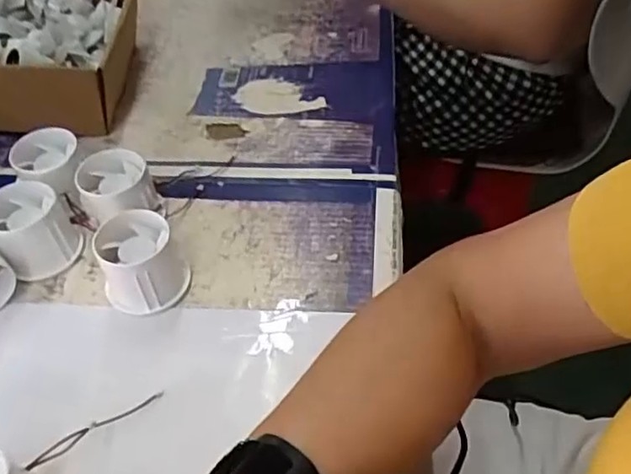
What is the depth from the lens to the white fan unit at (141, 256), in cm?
41.1
